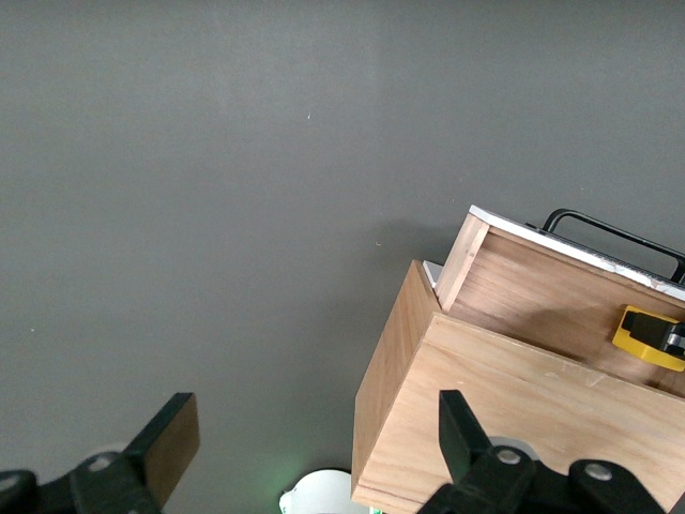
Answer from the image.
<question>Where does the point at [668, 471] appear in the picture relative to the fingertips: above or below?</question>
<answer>below</answer>
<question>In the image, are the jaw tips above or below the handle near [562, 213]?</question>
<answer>below</answer>
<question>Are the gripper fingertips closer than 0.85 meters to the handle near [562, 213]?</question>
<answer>yes</answer>
